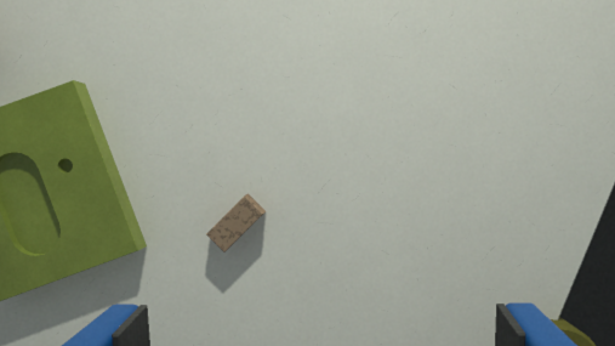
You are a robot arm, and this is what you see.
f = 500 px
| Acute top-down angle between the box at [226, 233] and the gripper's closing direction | 44 degrees |
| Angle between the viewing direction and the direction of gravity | 3 degrees |
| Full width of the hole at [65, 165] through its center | 1.3cm |
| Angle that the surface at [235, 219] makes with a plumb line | 90 degrees |
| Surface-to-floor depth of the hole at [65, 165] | 0.8cm |
